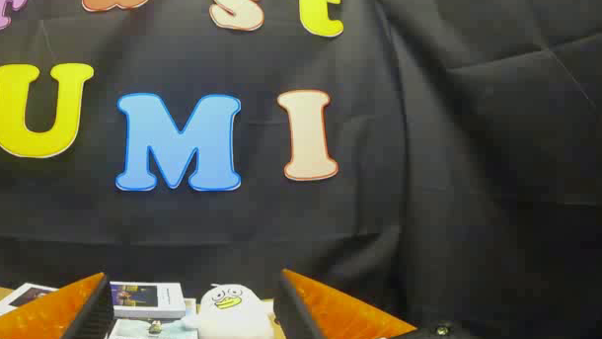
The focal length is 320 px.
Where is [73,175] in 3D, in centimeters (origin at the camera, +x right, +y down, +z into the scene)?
(-63.8, 2.8, 75.7)

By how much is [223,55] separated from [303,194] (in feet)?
1.817

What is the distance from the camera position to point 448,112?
0.986 m

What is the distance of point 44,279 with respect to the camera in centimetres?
70.6

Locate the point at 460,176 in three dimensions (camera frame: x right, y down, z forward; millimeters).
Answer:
(506, 31, 925)

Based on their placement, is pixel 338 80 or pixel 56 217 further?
pixel 338 80

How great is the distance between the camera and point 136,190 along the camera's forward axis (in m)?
0.834

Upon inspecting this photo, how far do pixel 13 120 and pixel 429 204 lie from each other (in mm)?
1337

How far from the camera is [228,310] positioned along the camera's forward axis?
541 millimetres

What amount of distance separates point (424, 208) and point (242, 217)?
59.3 centimetres

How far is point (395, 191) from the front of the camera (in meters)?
1.108

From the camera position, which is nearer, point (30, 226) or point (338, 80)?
point (30, 226)

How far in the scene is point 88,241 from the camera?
30.43 inches

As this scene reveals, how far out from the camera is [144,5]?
83.5 cm

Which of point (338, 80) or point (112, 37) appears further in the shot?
point (338, 80)

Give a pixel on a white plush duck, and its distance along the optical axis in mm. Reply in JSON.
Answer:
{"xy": [233, 324], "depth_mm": 518}

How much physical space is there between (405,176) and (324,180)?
31.3 cm

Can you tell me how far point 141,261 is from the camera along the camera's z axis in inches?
32.96
